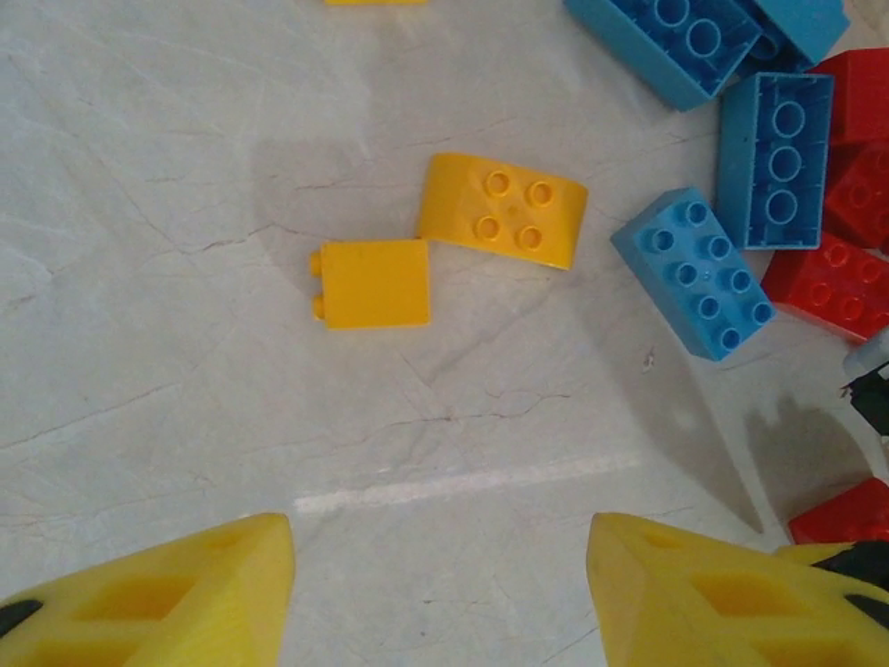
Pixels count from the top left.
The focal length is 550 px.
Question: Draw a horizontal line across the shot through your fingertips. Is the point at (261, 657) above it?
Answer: No.

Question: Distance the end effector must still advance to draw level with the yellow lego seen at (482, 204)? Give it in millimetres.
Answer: 128 mm.

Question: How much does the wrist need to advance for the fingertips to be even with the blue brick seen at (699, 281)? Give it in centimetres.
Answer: 12.9 cm.

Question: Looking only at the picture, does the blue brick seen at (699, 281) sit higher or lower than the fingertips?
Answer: Higher.

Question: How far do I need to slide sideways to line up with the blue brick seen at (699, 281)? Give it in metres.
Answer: 0.101 m right.

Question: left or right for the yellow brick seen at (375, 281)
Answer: Left.

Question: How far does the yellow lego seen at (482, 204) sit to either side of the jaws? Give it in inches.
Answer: 0.6 in right.

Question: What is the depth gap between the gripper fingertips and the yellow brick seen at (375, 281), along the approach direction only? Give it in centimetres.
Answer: 11.9 cm.

